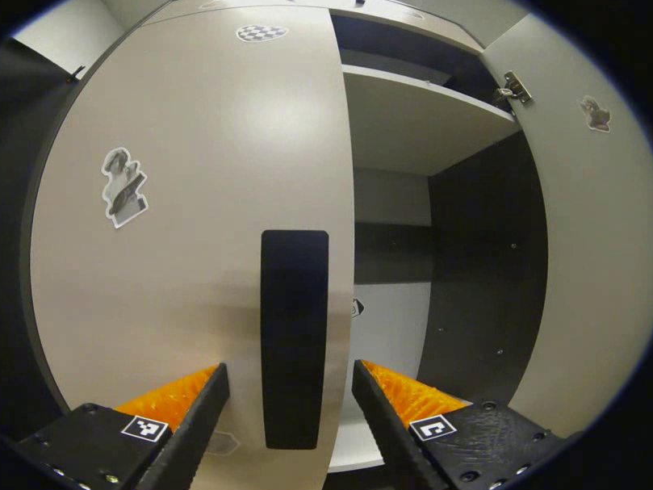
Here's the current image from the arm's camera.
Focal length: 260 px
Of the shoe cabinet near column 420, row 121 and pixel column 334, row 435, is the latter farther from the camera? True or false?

false

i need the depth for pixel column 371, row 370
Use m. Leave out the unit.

0.133

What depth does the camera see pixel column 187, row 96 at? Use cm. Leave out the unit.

13.6

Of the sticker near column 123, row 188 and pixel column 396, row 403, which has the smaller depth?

pixel column 396, row 403

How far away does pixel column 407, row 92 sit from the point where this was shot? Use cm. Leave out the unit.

20.6

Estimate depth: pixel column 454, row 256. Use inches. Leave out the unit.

15.5

